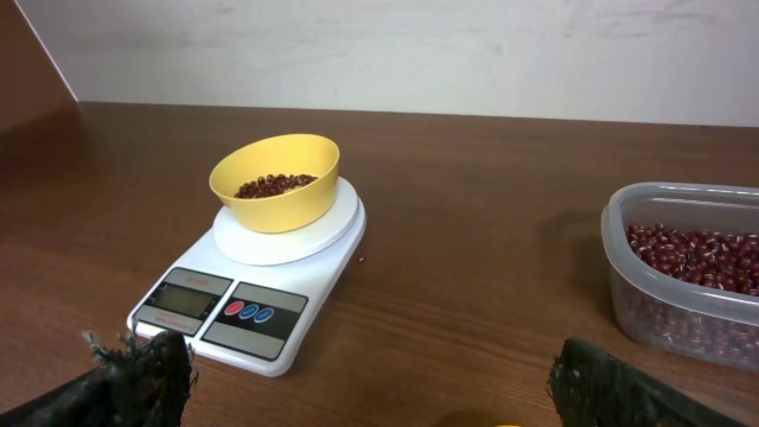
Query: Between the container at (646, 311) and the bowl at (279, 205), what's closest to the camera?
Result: the container
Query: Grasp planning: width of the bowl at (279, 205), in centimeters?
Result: 11.5 cm
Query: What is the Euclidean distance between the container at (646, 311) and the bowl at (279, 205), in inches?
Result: 10.5 in
